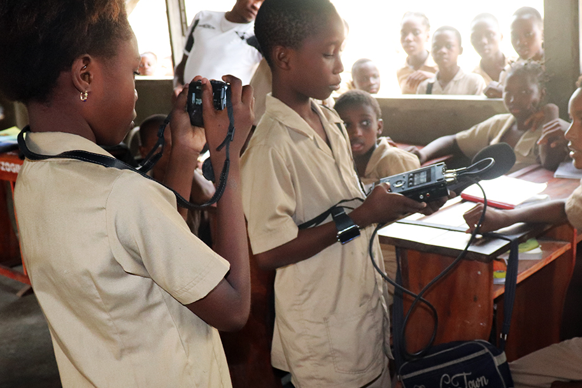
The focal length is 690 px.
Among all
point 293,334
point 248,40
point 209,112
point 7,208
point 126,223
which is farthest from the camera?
point 7,208

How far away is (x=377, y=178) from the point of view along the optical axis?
3.16 m

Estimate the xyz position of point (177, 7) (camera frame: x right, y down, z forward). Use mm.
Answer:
(-838, -1384, 5263)

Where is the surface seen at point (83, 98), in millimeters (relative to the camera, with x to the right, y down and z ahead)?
(-286, -131, 984)

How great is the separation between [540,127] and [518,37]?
2.99 ft

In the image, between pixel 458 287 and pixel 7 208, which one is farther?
pixel 7 208

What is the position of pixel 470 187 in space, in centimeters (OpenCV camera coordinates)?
(69, -2, 259)

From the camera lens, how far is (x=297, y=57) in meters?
1.75

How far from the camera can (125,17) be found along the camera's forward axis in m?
1.02

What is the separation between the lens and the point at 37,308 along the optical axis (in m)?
4.38

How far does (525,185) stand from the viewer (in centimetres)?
249

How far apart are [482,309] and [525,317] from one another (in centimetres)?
98

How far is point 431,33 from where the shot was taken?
5649 mm

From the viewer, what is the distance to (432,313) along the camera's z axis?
2009 millimetres

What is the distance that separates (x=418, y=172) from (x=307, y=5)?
0.50 metres

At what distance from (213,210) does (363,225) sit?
47.3 inches

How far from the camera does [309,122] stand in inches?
71.5

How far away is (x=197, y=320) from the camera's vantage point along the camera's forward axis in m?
1.06

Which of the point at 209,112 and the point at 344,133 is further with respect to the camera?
the point at 344,133

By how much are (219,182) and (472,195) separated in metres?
1.51

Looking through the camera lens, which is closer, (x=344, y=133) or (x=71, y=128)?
(x=71, y=128)

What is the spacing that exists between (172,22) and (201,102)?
437 centimetres

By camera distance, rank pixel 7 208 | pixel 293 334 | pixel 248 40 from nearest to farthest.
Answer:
pixel 293 334
pixel 248 40
pixel 7 208
